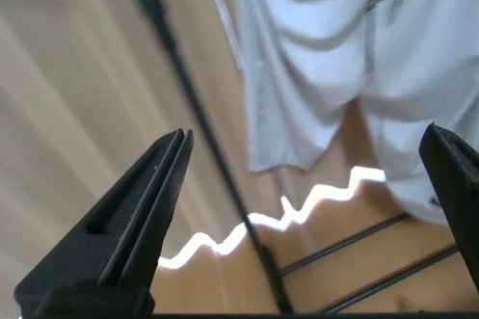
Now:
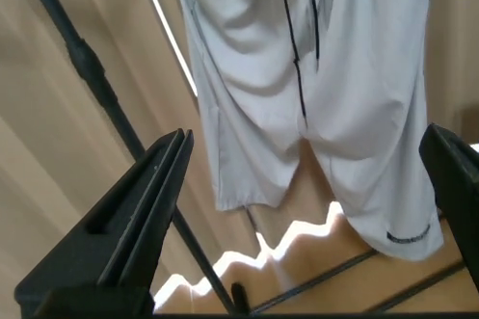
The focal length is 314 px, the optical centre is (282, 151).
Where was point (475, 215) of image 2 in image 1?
on the gripper
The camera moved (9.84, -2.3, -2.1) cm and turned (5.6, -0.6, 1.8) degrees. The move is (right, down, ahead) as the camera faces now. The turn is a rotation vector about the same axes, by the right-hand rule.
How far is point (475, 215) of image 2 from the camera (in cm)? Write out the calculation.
In image 1: it moves with the camera, so can't triangulate
Depth ≈ 10.4 cm
